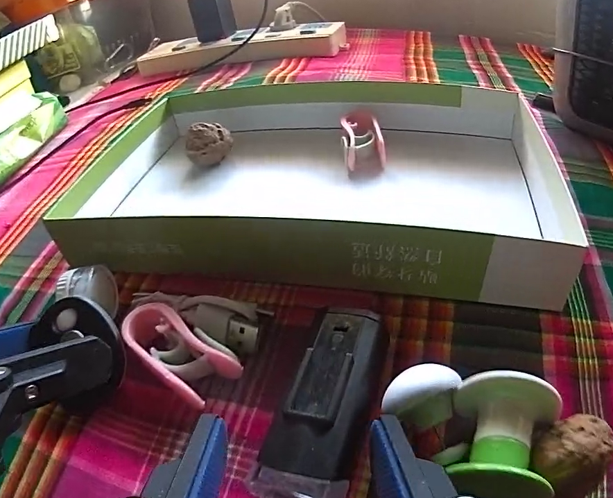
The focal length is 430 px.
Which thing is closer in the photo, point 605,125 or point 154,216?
point 154,216

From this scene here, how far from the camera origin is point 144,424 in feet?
0.455

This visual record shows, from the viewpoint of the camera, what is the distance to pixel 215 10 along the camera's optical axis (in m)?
0.448

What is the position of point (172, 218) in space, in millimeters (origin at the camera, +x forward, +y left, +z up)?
(166, 54, 13)

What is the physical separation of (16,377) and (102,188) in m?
0.151

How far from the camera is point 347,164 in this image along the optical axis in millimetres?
233

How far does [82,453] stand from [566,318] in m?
0.199

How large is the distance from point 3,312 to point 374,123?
0.243 m

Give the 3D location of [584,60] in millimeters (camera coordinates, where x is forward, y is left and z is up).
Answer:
(227, -187, 137)

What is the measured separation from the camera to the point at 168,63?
0.484 meters

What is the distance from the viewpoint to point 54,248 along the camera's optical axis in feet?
0.769

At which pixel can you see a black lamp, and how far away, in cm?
(326, 402), 11.5 cm

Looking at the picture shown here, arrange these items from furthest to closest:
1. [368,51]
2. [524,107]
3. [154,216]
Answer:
[368,51], [524,107], [154,216]

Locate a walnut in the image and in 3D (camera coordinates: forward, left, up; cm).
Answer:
(209,139), at (24.9, 5.7, 6.8)

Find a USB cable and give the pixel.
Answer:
(229,326)

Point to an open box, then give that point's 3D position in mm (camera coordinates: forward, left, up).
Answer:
(298,260), at (167, 3, -4)

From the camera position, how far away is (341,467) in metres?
0.104

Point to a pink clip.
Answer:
[362, 146]

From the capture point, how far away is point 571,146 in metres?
0.253

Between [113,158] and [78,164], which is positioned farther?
[78,164]

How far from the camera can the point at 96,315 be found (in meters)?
0.149

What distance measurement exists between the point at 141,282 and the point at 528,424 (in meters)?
0.174
